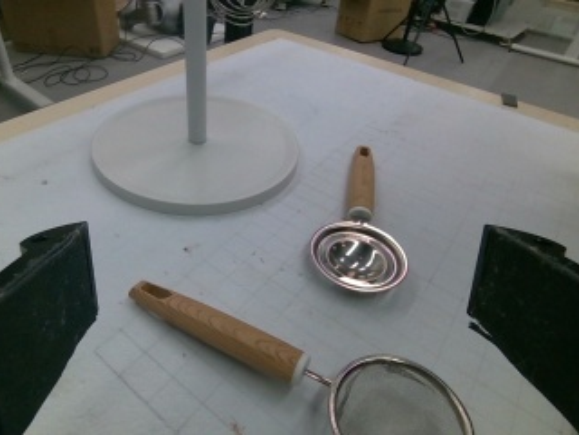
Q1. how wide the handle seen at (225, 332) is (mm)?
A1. roughly 20 millimetres

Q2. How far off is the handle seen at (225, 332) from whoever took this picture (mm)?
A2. Maybe 229 millimetres.

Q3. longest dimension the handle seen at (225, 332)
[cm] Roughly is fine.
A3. 12 centimetres end to end.

